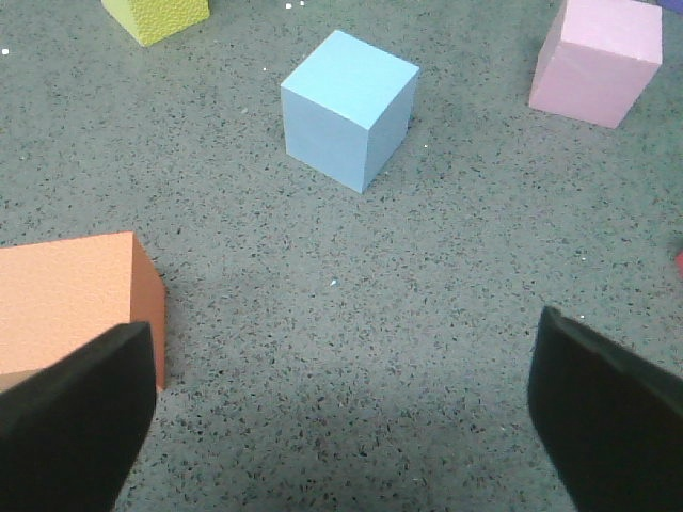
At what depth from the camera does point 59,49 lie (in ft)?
1.287

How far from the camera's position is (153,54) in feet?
1.291

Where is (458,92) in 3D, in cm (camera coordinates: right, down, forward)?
(8.5, -10.3, 38.6)

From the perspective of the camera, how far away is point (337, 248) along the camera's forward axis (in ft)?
1.028

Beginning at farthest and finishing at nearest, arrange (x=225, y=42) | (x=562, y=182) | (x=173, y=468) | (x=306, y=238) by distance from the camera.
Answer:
(x=225, y=42) → (x=562, y=182) → (x=306, y=238) → (x=173, y=468)

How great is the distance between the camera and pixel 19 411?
6.5 cm

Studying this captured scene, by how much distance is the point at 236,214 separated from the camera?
323 millimetres

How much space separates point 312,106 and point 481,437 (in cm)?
19.7

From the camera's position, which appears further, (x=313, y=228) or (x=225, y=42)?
(x=225, y=42)

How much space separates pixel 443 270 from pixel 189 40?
263 mm

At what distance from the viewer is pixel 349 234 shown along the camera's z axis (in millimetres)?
319

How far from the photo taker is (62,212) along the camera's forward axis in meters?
0.319

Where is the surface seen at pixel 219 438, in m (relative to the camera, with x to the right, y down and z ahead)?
(-0.060, 0.100, 0.256)

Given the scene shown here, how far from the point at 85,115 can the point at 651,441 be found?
377 mm

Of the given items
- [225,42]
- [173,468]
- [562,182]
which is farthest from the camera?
[225,42]

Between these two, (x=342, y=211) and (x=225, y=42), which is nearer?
(x=342, y=211)

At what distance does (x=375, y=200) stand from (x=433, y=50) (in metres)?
0.151

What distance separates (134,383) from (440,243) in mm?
248

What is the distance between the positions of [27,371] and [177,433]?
0.077m

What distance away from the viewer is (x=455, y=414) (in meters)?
0.266

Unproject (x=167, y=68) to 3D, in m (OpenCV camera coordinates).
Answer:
(-0.129, -0.120, 0.387)

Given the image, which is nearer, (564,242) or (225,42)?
(564,242)

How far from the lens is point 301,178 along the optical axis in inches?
13.37
